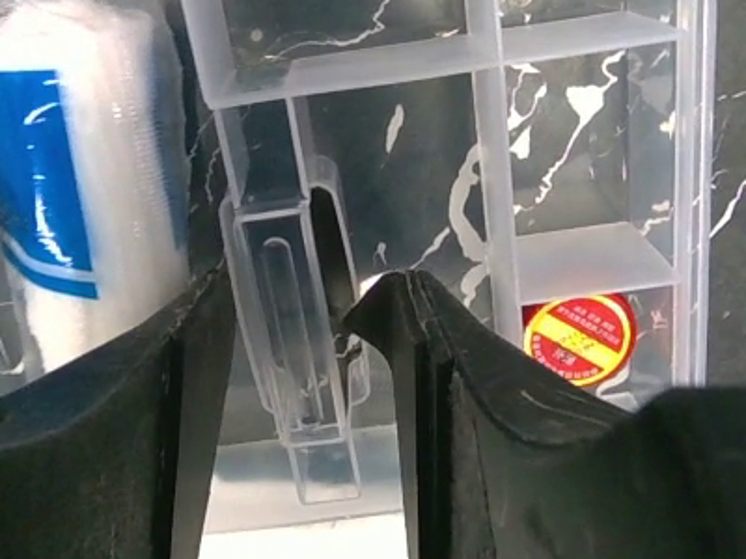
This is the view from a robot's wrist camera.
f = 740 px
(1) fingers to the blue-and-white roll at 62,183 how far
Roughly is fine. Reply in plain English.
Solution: Something like 54 millimeters.
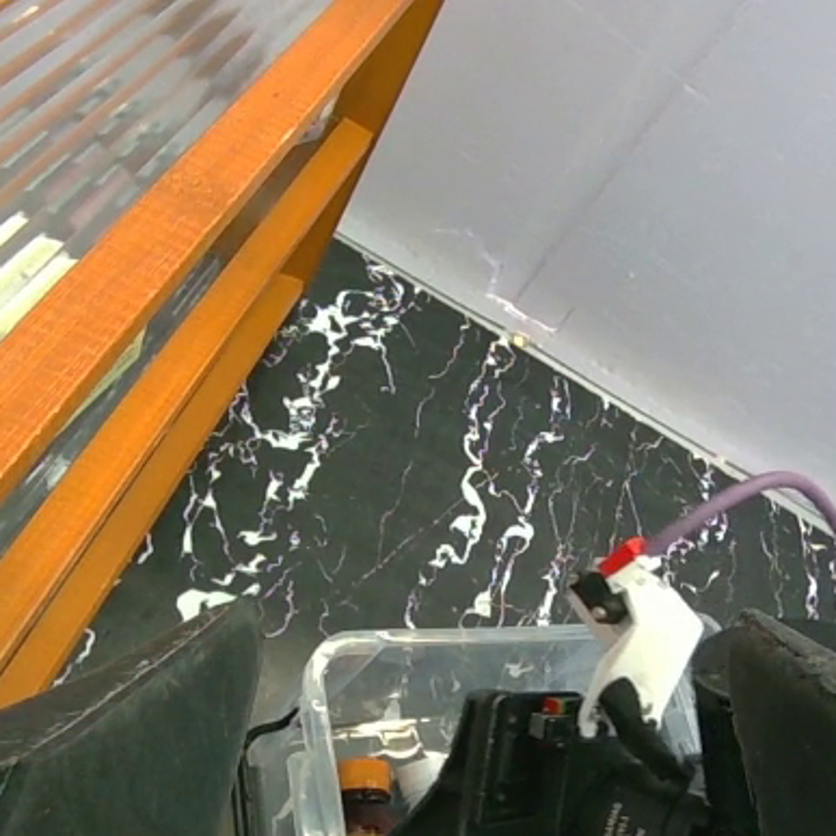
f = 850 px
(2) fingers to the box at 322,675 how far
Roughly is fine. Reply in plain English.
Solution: Something like 240 millimeters.
